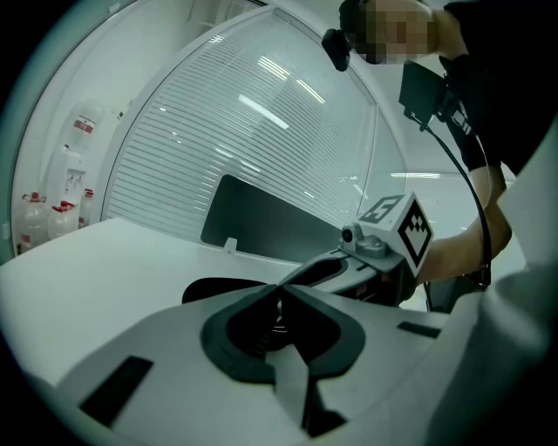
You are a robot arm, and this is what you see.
**Question:** Okay, how far behind the spot at pixel column 182, row 127 does the spot at pixel column 349, row 192 sit? Use a full sentence.
**Answer:** The depth of the spot at pixel column 349, row 192 minus the depth of the spot at pixel column 182, row 127 comes out to 42.4 cm.

**Question:** Tell me how far into the scene the spot at pixel column 208, row 198 sits, measured from the camera. Use a full sentence.
**Answer:** In this image, the depth of the spot at pixel column 208, row 198 is roughly 38.6 cm.

**Question:** distance from camera to the spot at pixel column 170, row 168? Use a full sentence.
**Answer:** The spot at pixel column 170, row 168 is at a depth of 32.1 cm.

